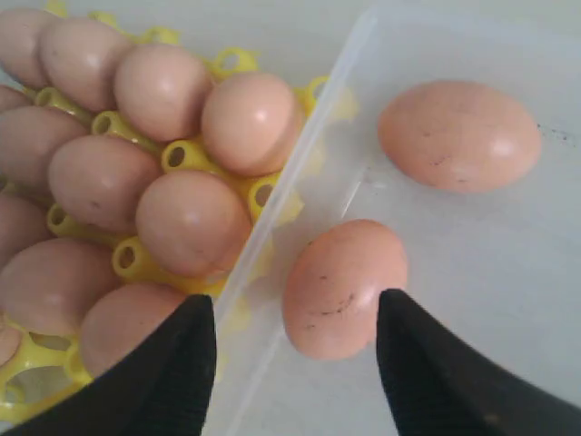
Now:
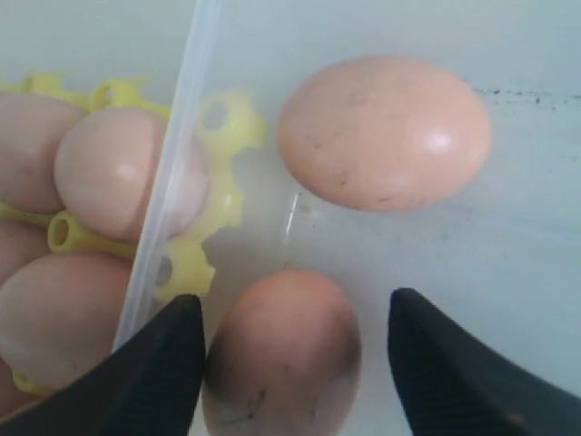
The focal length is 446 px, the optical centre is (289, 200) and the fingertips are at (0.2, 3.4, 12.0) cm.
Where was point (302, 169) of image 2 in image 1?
[401, 148]
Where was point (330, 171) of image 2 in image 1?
[429, 153]
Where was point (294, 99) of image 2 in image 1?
[402, 97]
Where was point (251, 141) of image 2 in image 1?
[348, 118]
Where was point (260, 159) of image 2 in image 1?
[347, 133]
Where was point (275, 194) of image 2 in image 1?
[348, 164]
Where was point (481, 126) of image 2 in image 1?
[536, 143]
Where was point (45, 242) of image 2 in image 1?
[158, 162]
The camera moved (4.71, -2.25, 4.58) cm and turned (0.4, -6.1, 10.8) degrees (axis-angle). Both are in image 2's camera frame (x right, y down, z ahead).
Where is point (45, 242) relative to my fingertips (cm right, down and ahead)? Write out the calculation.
Same point in image 1: (158, 162)
Lens distortion: small
With the camera's turn undone = (158, 162) rotated by (-0.4, 6.1, -10.8) degrees = (204, 186)
Parallax in x = 204 − 45 = 159 px
Pixels from centre = 204 − 289 = -85 px
Depth = (focal length × move right − pixels from centre × move ahead) / parallax = (446 × 4.71 − (-85) × 4.58) / 159 = (2100.66 − (-389.3)) / 159 = 2489.96 / 159 = 15.7 cm
Right of the camera = (x − centre x) × depth / focal length = (45 − 289) × 15.7 / 446 = -8.6 cm
Down from the camera = (y − centre y) × depth / focal length = (242 − 200) × 15.7 / 446 = 1.5 cm
From the fingertips = (right, down, depth) − fingertips = (-8.6, 1.5, 15.7) − (0.2, 3.4, 12.0) = (-8.8, -1.9, 3.7) cm
Between the fingers? no
